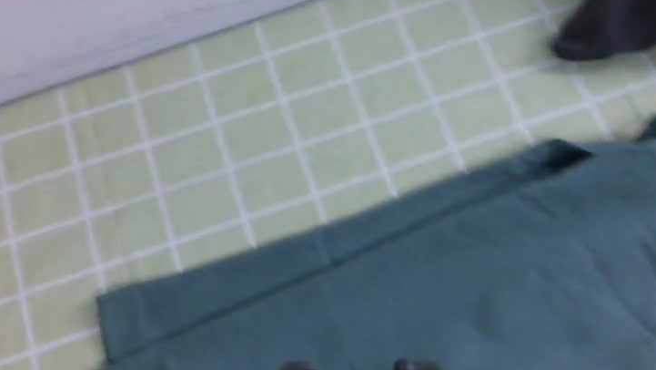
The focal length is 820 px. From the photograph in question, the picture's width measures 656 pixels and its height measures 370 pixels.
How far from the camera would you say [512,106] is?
21.33 inches

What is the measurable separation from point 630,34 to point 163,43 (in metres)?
0.313

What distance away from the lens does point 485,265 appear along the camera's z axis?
48.2 cm

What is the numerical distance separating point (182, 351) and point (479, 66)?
0.882ft

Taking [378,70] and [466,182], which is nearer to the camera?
[466,182]

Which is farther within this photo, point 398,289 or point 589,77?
point 589,77

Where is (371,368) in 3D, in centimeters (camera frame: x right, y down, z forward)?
(2.5, 10.6, 46.9)

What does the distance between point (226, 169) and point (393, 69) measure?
132mm

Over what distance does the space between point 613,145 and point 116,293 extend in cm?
31.9

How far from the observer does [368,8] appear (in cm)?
58.3

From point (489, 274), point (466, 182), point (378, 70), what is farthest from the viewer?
point (378, 70)

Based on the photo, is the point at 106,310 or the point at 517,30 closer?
the point at 106,310

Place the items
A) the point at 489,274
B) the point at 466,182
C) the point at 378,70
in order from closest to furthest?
the point at 489,274 → the point at 466,182 → the point at 378,70

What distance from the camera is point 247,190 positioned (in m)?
0.528

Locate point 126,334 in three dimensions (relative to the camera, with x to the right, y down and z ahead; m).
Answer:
(-0.119, 0.088, 0.487)

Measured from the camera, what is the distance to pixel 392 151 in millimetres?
533

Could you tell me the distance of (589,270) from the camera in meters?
0.478

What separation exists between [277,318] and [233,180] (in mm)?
99

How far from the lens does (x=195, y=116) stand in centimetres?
55.4

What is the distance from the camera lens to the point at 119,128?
0.554m

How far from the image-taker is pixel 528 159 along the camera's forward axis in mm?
519

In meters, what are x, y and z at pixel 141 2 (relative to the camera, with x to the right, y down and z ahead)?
(-0.119, -0.116, 0.531)

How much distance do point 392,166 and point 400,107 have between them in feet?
0.143
